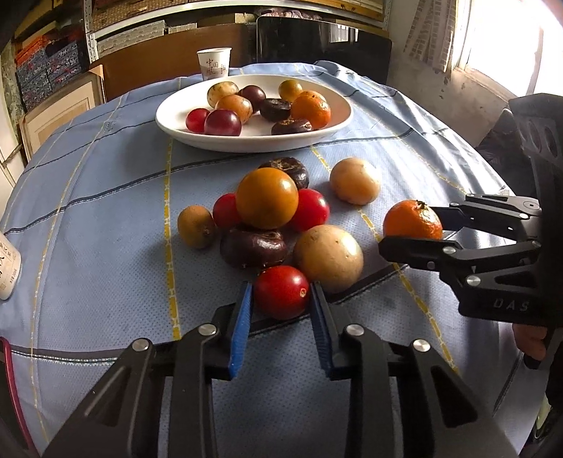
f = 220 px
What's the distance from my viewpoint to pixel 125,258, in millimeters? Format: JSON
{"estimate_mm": 140}
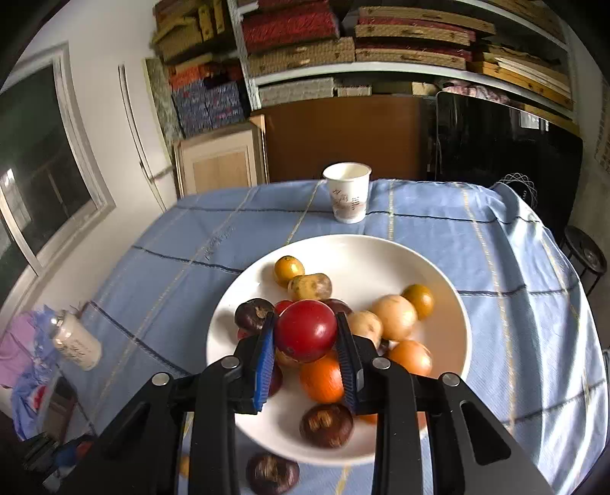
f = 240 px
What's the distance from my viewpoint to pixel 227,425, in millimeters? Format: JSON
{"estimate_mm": 51}
